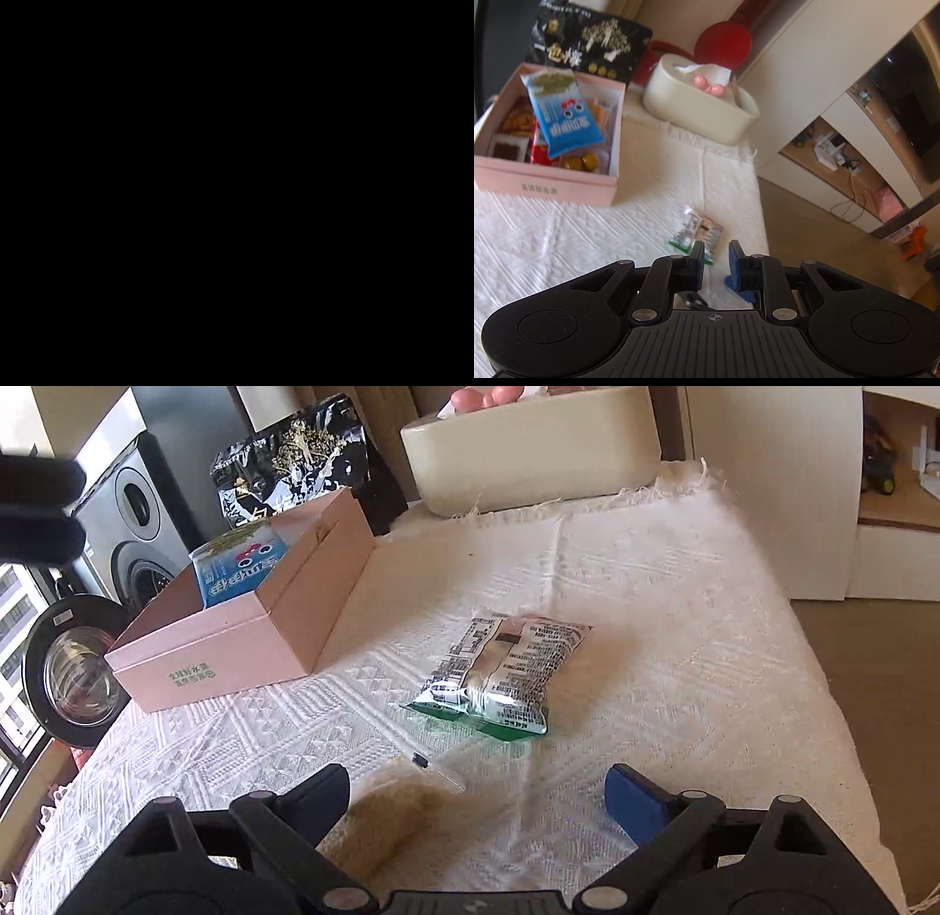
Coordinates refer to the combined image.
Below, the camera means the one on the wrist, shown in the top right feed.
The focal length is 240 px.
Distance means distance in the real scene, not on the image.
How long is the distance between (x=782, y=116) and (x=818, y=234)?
0.934 metres

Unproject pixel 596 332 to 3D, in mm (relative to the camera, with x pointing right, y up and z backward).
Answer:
(-30, -39, -51)

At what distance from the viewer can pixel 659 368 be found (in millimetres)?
43

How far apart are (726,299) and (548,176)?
287 mm

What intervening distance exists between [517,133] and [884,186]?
2542 millimetres

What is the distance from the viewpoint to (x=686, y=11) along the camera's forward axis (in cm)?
62.1

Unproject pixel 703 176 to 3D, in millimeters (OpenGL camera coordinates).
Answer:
(-6, 24, -439)

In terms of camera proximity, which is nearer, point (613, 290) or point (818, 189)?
point (613, 290)

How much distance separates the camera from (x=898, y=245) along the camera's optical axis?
258.8cm

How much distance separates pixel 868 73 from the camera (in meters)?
0.949

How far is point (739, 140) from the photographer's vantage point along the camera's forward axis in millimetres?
529

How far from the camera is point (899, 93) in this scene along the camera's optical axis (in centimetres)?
100.7

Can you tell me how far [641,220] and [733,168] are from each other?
0.245 metres

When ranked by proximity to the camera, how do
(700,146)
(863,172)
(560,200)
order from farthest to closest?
1. (863,172)
2. (700,146)
3. (560,200)

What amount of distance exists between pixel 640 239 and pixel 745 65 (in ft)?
2.999

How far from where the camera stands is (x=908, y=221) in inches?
75.01

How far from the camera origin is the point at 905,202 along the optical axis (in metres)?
1.639

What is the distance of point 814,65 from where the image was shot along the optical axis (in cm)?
86.5

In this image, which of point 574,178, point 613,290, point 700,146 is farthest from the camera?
point 700,146

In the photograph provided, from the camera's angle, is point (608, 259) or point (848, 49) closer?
point (608, 259)

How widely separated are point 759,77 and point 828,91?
344 mm

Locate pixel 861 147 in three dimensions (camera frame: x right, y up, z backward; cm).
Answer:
(95.0, 25.8, -123.0)

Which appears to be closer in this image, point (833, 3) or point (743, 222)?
point (743, 222)
